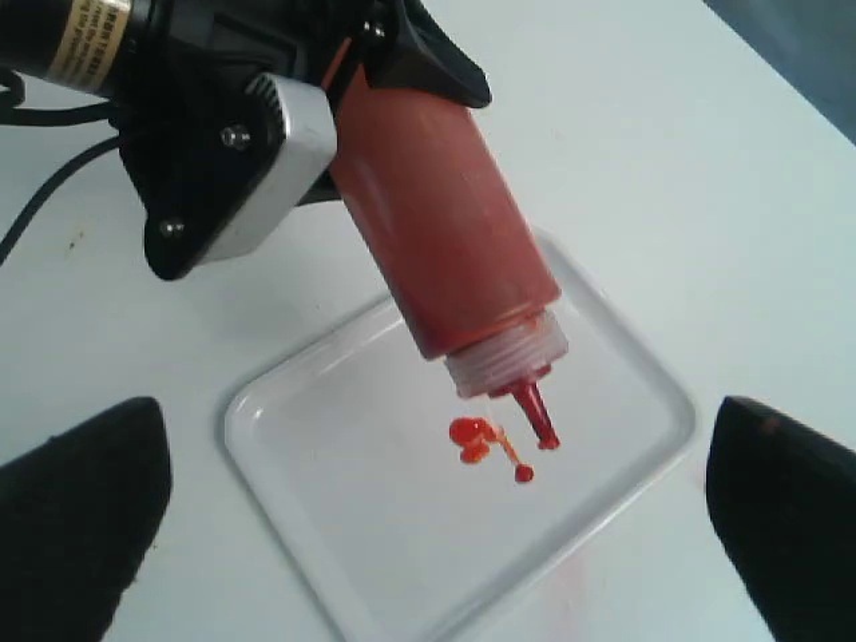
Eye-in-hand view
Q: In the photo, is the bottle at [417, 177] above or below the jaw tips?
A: above
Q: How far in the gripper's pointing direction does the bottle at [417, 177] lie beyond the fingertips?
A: 128 millimetres
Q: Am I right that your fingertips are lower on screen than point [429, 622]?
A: no
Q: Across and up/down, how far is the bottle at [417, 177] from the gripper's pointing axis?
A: left by 3 millimetres, up by 32 millimetres
